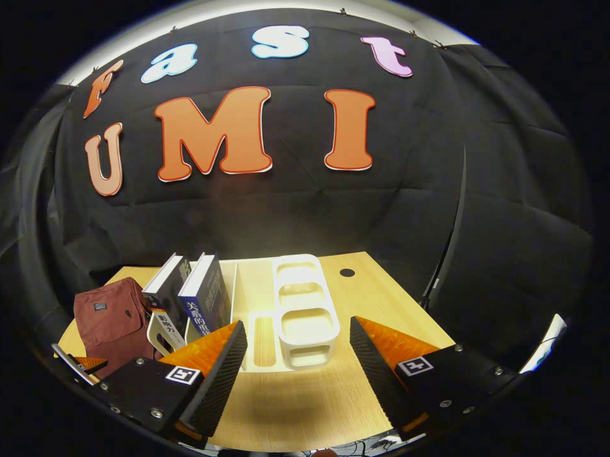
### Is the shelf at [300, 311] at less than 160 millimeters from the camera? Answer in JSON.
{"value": false}

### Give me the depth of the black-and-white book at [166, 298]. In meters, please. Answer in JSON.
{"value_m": 0.258}

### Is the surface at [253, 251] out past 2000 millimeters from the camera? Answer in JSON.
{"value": false}

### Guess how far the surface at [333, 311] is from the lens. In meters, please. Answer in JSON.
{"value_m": 0.315}

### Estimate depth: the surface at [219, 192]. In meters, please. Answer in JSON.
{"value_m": 0.548}

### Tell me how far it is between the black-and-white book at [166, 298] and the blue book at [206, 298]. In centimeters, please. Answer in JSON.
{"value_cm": 7.2}

